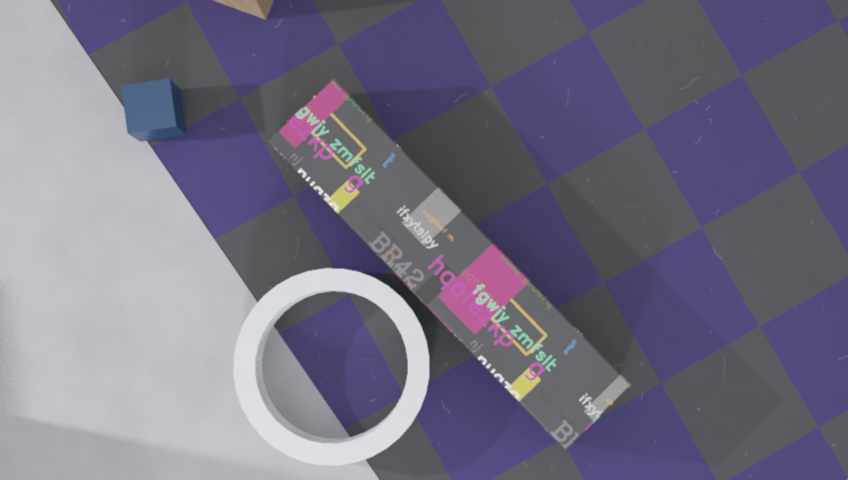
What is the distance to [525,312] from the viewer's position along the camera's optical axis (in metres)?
0.526

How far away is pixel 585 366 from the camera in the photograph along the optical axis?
1.719 ft

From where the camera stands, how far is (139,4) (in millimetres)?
576

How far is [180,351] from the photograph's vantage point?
562mm

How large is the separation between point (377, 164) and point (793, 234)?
22.1 cm

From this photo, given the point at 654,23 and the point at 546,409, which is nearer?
the point at 546,409

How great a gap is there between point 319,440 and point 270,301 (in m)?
0.074

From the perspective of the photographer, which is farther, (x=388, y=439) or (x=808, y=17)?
(x=808, y=17)

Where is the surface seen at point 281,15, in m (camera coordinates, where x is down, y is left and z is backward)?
(-0.119, 0.076, -0.576)

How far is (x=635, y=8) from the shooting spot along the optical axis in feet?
1.892

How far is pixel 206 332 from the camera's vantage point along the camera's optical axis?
56.3 centimetres

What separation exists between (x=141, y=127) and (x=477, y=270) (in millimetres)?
183

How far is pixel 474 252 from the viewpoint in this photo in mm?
528

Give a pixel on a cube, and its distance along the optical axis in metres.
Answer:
[153, 110], 0.547 metres

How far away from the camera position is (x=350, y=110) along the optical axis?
53.3 cm

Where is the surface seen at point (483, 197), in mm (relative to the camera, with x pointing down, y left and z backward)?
(-22, -31, -569)

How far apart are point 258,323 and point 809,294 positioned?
0.933 ft

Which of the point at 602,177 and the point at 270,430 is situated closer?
the point at 270,430
